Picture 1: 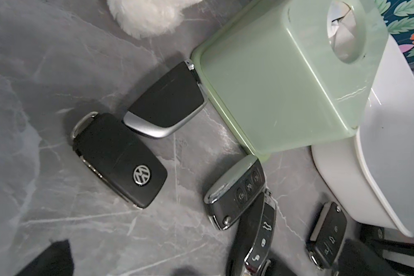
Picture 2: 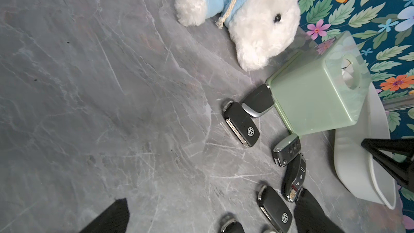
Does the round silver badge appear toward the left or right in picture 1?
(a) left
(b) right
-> a
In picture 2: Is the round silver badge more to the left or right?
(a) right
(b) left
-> a
